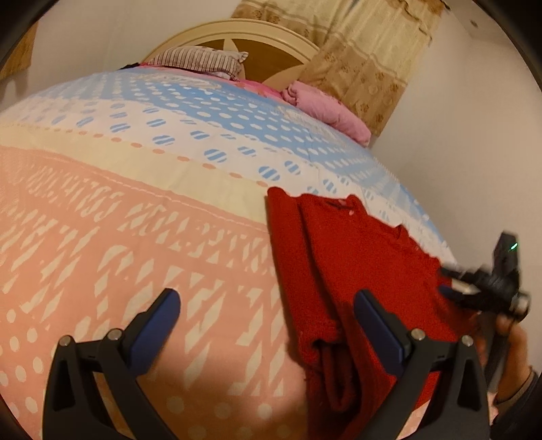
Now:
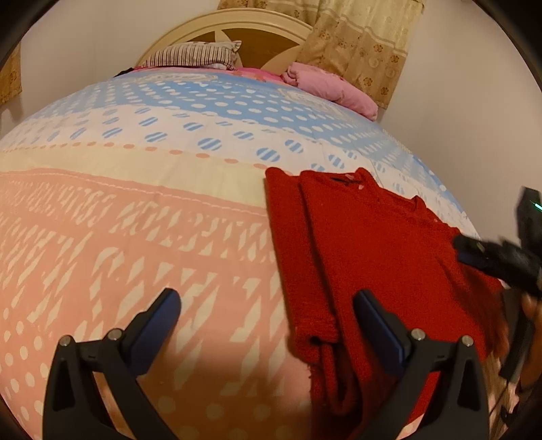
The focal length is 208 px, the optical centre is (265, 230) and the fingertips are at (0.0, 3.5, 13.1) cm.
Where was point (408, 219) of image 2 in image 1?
[392, 246]
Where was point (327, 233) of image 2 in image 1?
[325, 252]
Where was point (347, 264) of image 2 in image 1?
[342, 282]
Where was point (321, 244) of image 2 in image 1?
[320, 261]
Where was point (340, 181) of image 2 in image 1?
[334, 206]
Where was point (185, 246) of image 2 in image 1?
[194, 253]
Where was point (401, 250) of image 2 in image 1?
[384, 274]
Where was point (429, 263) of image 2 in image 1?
[411, 287]
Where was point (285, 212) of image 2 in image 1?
[286, 229]
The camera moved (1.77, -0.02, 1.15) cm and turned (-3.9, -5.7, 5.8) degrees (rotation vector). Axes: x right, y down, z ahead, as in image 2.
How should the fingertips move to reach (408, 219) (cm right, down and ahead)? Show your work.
Match in image 1: (392, 246)
Lens distortion: too large to triangulate
Depth ≈ 21.1 cm
Right of the camera ≈ 17.5 cm
Down from the camera ≈ -1.4 cm
From the fingertips = (right, down, depth) − fingertips = (17.5, -1.4, 21.1) − (0.0, 3.5, 13.1) = (17.5, -4.9, 8.0) cm
Between the fingers? no
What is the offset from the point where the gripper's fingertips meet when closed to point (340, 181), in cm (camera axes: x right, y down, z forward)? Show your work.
Match in image 1: (334, 206)
Lens distortion: too large to triangulate
Depth ≈ 22.3 cm
Right of the camera ≈ 8.6 cm
Down from the camera ≈ -5.6 cm
From the fingertips = (right, down, depth) − fingertips = (8.6, -5.6, 22.3) − (0.0, 3.5, 13.1) = (8.6, -9.1, 9.2) cm
Between the fingers? no
